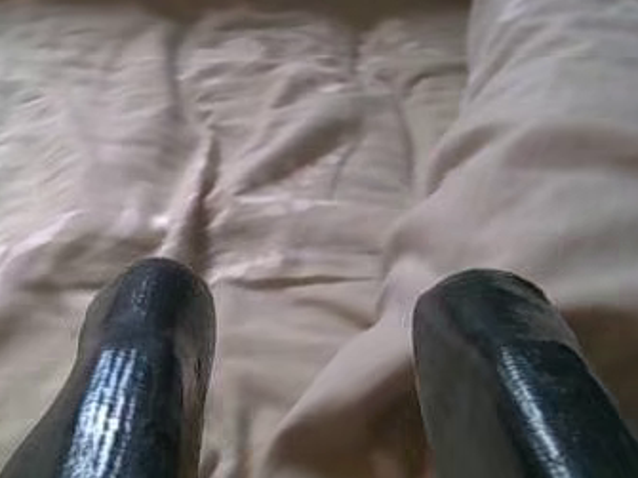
Between the spot at pixel (279,334) and the spot at pixel (282,94), the lens is nearest to the spot at pixel (279,334).
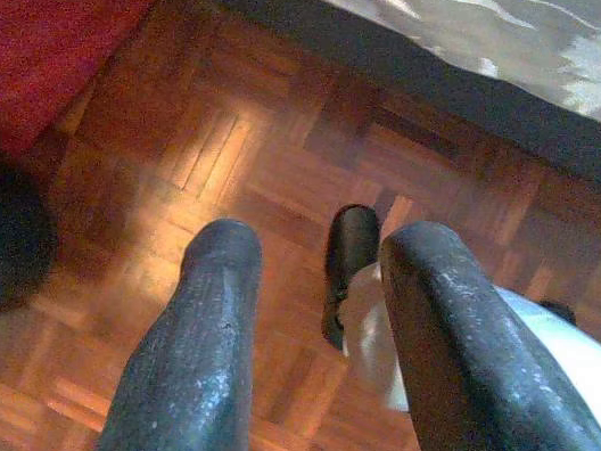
Between the spot at pixel (404,374) and the spot at pixel (207,412), the lens is nearest to the spot at pixel (207,412).
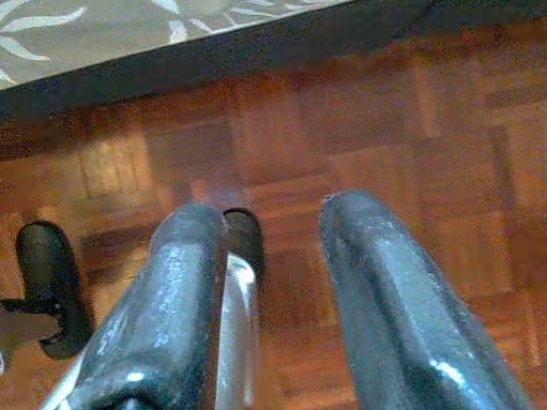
Between the spot at pixel (8,168) and the spot at pixel (413,290), the lens is nearest to the spot at pixel (413,290).
